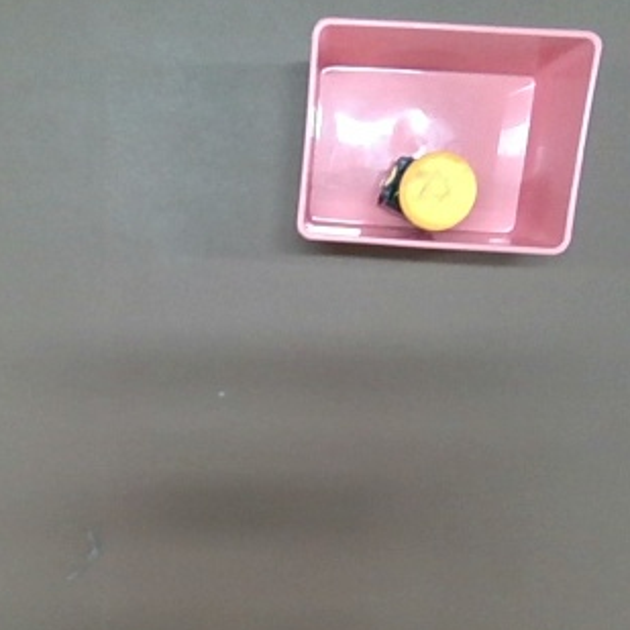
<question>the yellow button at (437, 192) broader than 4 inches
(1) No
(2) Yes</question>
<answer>(1)</answer>
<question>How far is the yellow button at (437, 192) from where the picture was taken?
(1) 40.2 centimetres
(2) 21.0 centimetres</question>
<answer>(1)</answer>
